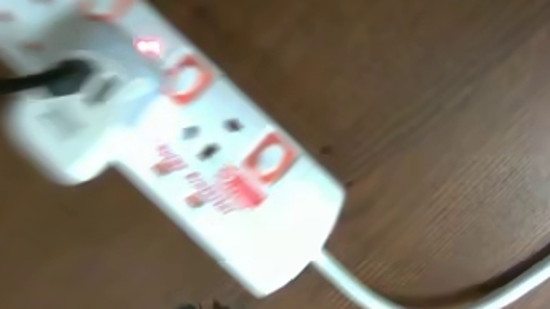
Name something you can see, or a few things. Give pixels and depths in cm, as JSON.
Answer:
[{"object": "strip", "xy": [178, 160], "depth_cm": 25.9}, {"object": "adapter", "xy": [72, 108], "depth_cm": 22.4}]

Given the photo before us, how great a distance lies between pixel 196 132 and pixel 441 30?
0.131 meters

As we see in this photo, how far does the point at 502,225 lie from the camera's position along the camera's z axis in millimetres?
290

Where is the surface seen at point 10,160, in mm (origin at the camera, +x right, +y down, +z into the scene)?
(-148, 3, 287)

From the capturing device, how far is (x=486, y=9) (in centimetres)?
27.6

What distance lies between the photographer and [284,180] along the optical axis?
0.261 meters

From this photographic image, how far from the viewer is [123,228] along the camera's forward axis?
0.292m

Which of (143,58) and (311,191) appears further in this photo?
(311,191)

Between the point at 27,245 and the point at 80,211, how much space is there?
38 mm

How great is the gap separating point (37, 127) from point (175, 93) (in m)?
0.065

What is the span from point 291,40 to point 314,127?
0.151 feet

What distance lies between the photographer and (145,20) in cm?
24.9

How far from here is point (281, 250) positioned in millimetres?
267

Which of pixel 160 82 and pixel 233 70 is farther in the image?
pixel 233 70

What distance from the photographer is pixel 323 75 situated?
28.0 cm

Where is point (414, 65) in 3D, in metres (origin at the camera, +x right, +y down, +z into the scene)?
(0.069, -0.045, 0.280)

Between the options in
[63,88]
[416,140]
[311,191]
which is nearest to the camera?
[63,88]

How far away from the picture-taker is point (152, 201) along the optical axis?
0.290 metres
